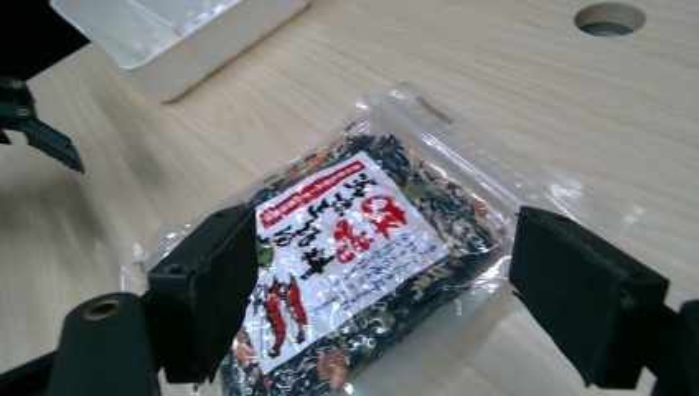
The z-distance from the camera to the snack packet @ (363, 248) is 21 cm.
The camera depth at pixel (149, 18) is 40 cm.
Of pixel (376, 154) and pixel (225, 251), the camera is closer to pixel (225, 251).
In camera coordinates, pixel (25, 297) has a depth of 27 cm.
